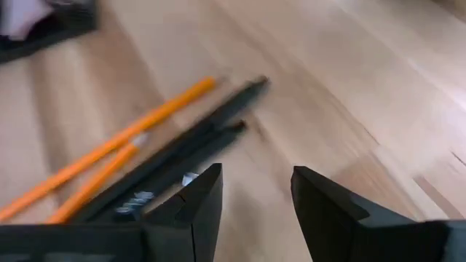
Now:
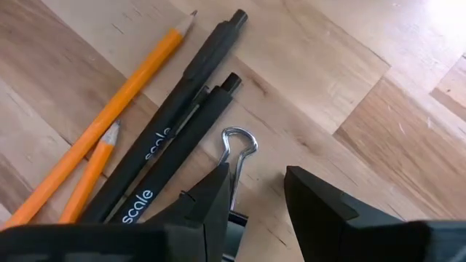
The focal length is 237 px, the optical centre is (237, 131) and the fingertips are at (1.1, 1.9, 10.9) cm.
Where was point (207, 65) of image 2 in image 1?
[226, 110]
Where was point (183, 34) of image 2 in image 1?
[217, 84]
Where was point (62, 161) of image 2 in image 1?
[99, 148]
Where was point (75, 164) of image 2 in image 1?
[105, 152]
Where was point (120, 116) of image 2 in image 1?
[151, 128]
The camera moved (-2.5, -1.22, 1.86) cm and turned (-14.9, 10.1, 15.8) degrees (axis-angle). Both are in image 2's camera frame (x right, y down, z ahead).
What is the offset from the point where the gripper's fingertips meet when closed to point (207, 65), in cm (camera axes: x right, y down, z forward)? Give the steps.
Match in image 1: (226, 110)
Lens distortion: small
Without the rotation = (226, 110) rotated by (14.9, -10.1, -15.8) degrees = (167, 54)
Shift in x = 167 - 207 = -40 px
Pixels from centre = 167 - 237 = -70 px
Depth = (focal length · move right - pixels from centre · move ahead) / shift = (237 · (-2.5) - (-70) · 1.86) / (-40) = (-592.5 - (-130.2)) / (-40) = -462.3 / (-40) = 11.6 cm
Right of the camera = (x - centre x) · depth / focal length = (207 - 237) · 11.6 / 237 = -1.5 cm
Down from the camera = (y - centre y) · depth / focal length = (65 - 131) · 11.6 / 237 = -3.2 cm
Offset = (right, down, depth) - fingertips = (-1.5, -3.2, 11.6) - (1.1, 1.9, 10.9) = (-2.6, -5.1, 0.7) cm
Between the fingers? no
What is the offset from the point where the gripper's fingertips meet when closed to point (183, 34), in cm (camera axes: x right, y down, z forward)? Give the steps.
Match in image 1: (217, 84)
Lens distortion: small
Without the rotation = (217, 84) rotated by (14.9, -10.1, -15.8) degrees = (147, 27)
Shift in x = 147 - 183 = -36 px
Pixels from centre = 147 - 237 = -90 px
Depth = (focal length · move right - pixels from centre · move ahead) / shift = (237 · (-2.5) - (-90) · 1.86) / (-36) = (-592.5 - (-167.4)) / (-36) = -425.1 / (-36) = 11.8 cm
Right of the camera = (x - centre x) · depth / focal length = (183 - 237) · 11.8 / 237 = -2.7 cm
Down from the camera = (y - centre y) · depth / focal length = (34 - 131) · 11.8 / 237 = -4.8 cm
Offset = (right, down, depth) - fingertips = (-2.7, -4.8, 11.8) - (1.1, 1.9, 10.9) = (-3.8, -6.7, 0.9) cm
Between the fingers? no
